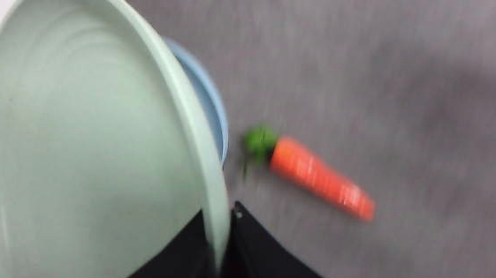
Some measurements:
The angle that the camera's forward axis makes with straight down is 34°.
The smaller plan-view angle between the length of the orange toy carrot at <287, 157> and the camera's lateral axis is 33°.
